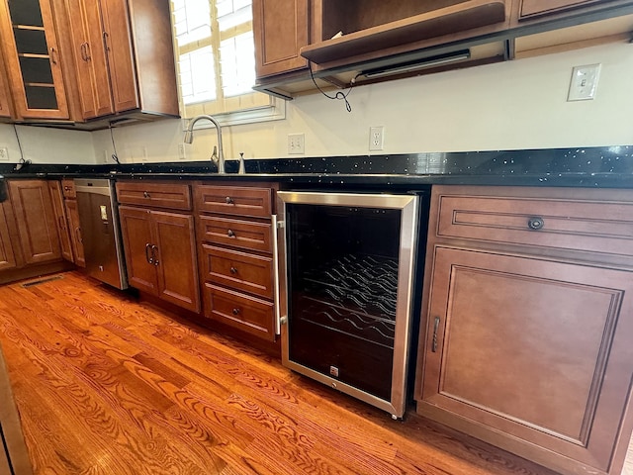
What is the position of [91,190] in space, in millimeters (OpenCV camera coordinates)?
(-1602, -334, 2100)

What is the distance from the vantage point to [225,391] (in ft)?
4.14

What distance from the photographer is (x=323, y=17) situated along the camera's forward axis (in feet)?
4.10

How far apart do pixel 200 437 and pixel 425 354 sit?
841 mm

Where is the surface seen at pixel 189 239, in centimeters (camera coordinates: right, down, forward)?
(-70, 1, 163)

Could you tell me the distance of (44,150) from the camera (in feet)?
9.37

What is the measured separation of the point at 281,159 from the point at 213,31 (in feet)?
3.28

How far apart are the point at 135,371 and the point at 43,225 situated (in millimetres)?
2110

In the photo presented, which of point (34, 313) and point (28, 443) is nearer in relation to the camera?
point (28, 443)

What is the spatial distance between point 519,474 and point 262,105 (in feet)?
6.82

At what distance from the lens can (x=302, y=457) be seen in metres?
0.97

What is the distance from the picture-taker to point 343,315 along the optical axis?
1.19m

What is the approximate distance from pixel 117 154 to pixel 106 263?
51.8 inches

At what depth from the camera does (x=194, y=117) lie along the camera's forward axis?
7.30 ft

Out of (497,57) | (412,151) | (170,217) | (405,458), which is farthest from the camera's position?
(170,217)

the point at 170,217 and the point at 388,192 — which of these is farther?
the point at 170,217

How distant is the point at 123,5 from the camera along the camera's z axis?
1974mm

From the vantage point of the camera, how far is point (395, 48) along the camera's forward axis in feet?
3.74

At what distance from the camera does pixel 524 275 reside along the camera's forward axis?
0.83m

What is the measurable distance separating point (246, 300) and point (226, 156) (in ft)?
3.78

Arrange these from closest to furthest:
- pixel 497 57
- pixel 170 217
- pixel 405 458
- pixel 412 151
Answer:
1. pixel 405 458
2. pixel 497 57
3. pixel 412 151
4. pixel 170 217

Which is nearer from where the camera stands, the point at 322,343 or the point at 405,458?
the point at 405,458

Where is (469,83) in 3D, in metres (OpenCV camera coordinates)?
(0.65, -0.66, 1.26)
